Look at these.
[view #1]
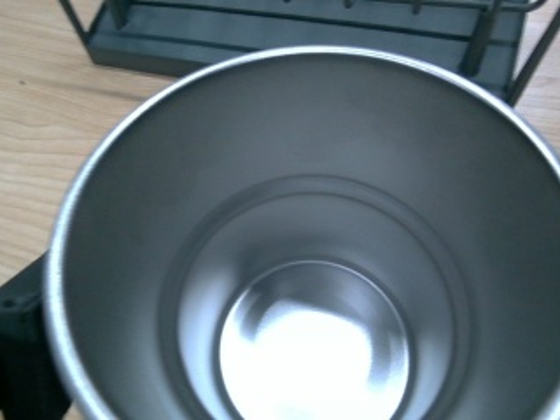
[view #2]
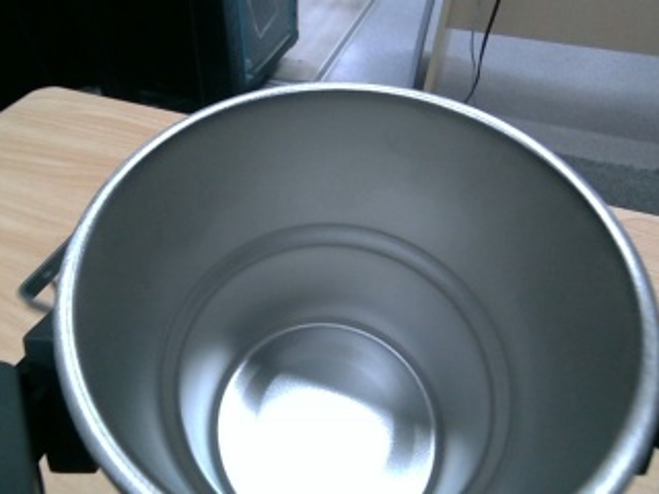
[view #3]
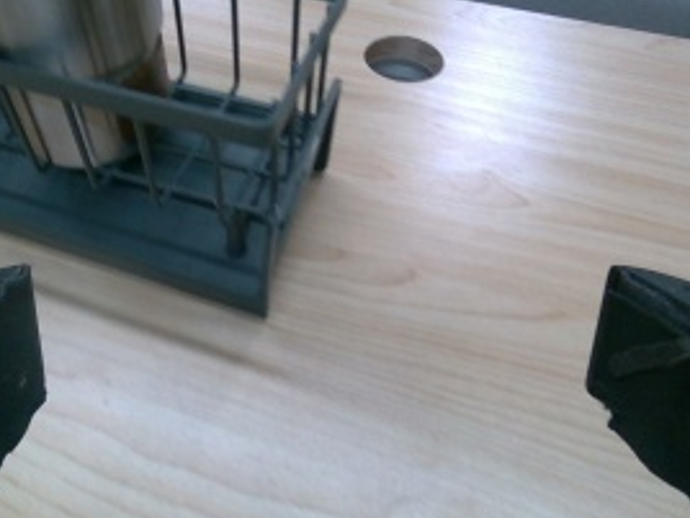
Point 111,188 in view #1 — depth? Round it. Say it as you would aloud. six centimetres
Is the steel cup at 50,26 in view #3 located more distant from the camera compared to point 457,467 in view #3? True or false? false
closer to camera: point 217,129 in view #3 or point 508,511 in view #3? point 217,129 in view #3
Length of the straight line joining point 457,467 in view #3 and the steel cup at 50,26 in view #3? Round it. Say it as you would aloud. twenty centimetres
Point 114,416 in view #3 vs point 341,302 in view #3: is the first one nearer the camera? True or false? true
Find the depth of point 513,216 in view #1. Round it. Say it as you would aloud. six centimetres
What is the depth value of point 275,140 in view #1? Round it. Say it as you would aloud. eight centimetres
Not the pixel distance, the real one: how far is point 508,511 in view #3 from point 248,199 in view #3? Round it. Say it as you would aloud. fifteen centimetres
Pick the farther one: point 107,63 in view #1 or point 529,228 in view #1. point 107,63 in view #1
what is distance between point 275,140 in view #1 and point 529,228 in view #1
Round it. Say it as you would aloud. five centimetres
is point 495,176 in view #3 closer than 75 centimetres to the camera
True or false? true
